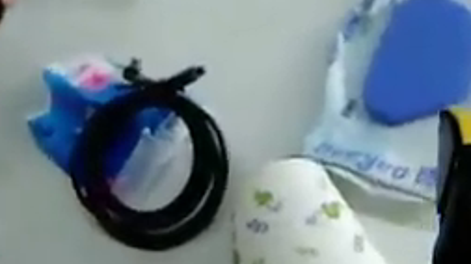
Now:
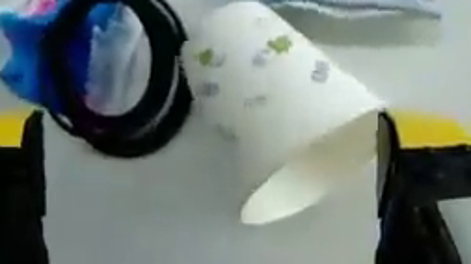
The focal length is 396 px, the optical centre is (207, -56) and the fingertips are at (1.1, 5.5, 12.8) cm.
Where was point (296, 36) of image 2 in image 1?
[343, 203]
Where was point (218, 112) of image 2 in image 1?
[262, 249]
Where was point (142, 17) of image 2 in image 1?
[193, 134]
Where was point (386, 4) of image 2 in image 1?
[415, 192]
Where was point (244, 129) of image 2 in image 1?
out of view
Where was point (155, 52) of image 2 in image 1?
[195, 170]
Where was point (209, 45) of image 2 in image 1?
[269, 189]
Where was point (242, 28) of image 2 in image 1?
[305, 186]
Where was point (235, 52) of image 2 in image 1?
[293, 205]
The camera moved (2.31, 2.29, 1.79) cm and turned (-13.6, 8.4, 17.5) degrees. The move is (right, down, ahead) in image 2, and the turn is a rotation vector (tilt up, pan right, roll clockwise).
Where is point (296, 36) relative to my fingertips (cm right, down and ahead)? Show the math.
Match in image 1: (343, 203)
Lens distortion: too large to triangulate
Estimated depth ~ 14.9 cm
Right of the camera ~ 3.5 cm
Down from the camera ~ 3.6 cm
From the fingertips = (right, down, depth) - fingertips = (3.5, 3.6, 14.9) - (1.1, 5.5, 12.8) = (2.4, -1.9, 2.1) cm
Between the fingers? no
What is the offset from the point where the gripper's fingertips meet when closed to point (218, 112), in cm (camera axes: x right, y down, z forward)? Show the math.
Match in image 1: (262, 249)
Lens distortion: too large to triangulate
Estimated depth ~ 13.7 cm
Right of the camera ~ 0.4 cm
Down from the camera ~ 6.2 cm
From the fingertips = (right, down, depth) - fingertips = (0.4, 6.2, 13.7) - (1.1, 5.5, 12.8) = (-0.7, 0.7, 0.9) cm
Between the fingers? maybe
